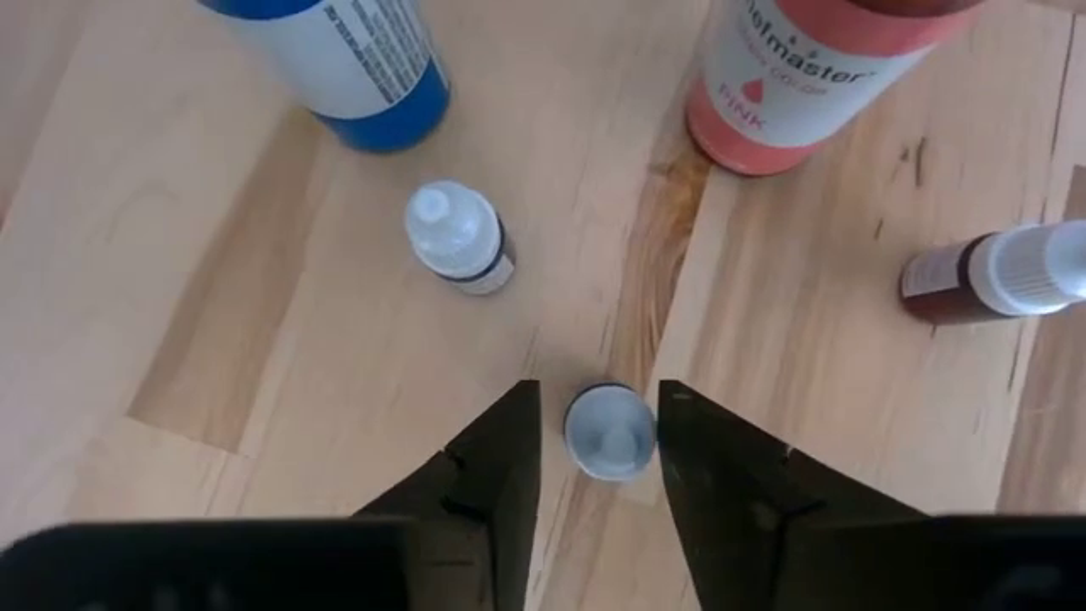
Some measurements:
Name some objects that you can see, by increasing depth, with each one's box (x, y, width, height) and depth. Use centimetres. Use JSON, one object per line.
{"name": "pink paint bottle", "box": [687, 0, 294, 175], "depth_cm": 9.6}
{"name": "blue paint bottle", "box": [200, 0, 250, 153], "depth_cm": 10.7}

